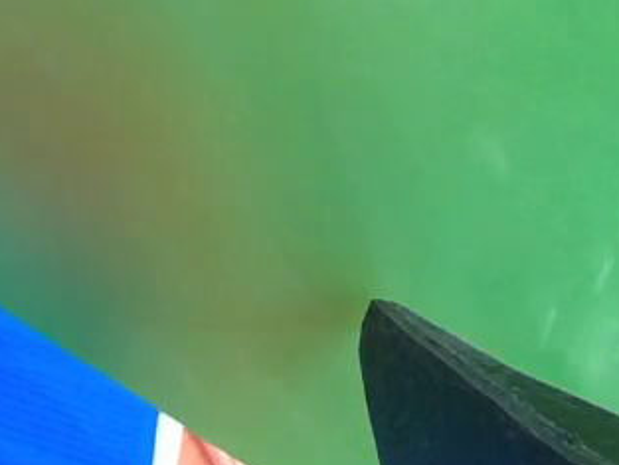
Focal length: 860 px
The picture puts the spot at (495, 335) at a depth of 18.8 centimeters.
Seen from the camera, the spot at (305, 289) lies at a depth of 17.6 centimeters.
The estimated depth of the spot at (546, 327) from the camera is 18.9 centimeters.
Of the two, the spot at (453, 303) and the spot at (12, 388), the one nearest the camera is the spot at (453, 303).
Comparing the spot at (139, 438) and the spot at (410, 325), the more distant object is the spot at (139, 438).
